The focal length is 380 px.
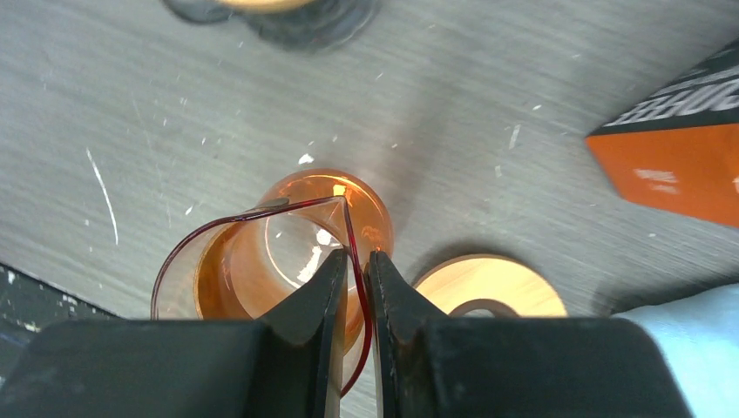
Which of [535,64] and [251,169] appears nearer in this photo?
[535,64]

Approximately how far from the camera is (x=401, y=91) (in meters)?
0.27

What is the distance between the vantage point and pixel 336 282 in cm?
10.8

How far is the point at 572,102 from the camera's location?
261mm

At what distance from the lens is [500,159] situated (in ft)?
0.89

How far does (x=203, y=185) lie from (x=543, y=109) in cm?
26.2

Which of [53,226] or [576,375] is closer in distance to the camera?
[576,375]

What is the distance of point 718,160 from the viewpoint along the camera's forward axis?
0.15m

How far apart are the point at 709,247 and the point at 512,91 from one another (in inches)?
7.08

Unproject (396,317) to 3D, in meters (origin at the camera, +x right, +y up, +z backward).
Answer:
(0.007, -0.022, -0.082)

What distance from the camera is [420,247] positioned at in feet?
0.95

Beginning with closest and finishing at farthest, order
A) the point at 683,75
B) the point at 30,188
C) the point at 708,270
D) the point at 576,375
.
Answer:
the point at 576,375, the point at 683,75, the point at 708,270, the point at 30,188

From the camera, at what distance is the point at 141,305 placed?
32.3cm

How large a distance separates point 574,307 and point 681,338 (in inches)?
2.53

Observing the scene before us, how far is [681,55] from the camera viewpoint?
249 millimetres

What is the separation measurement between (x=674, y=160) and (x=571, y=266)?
0.12 metres

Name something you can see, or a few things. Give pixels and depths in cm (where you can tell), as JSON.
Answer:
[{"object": "amber glass cup", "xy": [288, 252]}, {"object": "orange box", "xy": [680, 174], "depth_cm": 18.2}]

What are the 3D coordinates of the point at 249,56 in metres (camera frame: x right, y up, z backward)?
(-0.086, 0.118, -0.280)
